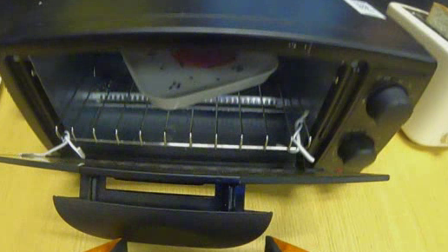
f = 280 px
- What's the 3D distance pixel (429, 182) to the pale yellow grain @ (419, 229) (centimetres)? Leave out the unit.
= 8.3
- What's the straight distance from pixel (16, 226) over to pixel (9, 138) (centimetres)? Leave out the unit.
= 15.2
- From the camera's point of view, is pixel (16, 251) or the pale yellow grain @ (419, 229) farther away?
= pale yellow grain @ (419, 229)
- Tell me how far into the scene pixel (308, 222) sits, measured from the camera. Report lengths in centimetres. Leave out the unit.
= 22.6
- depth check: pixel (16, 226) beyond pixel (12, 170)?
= No.
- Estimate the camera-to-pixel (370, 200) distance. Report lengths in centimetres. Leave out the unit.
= 24.5
